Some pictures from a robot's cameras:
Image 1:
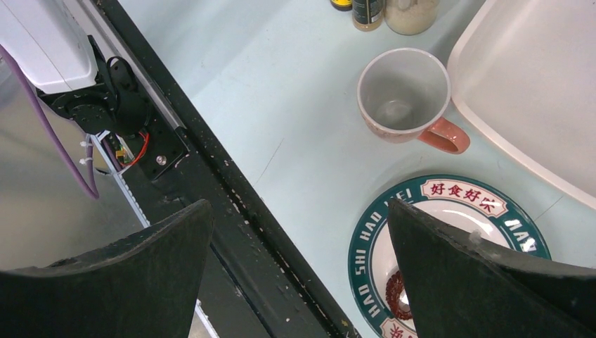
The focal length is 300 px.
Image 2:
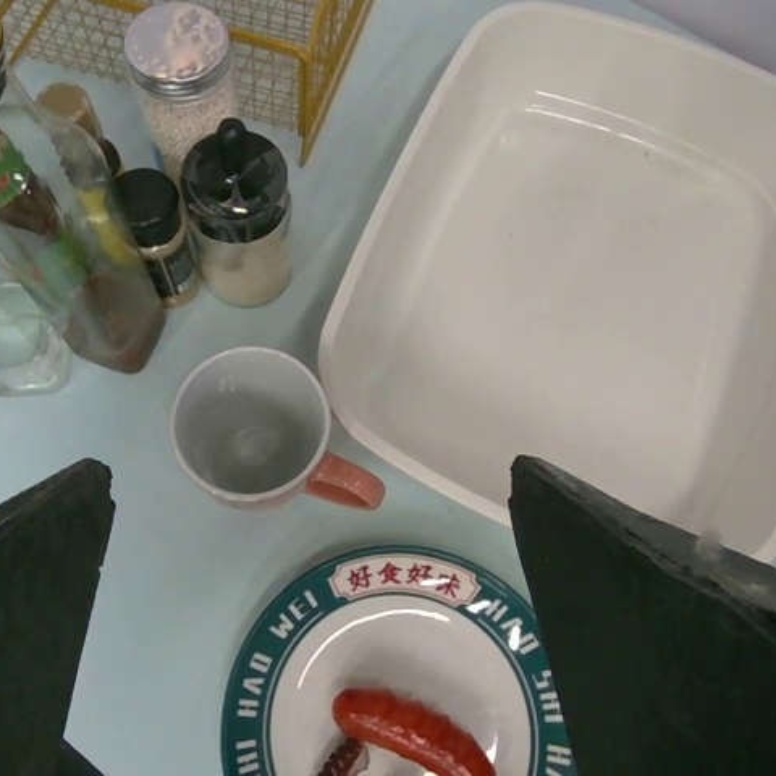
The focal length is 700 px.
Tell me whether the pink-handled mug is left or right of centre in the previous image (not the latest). right
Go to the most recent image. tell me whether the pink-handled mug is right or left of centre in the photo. left
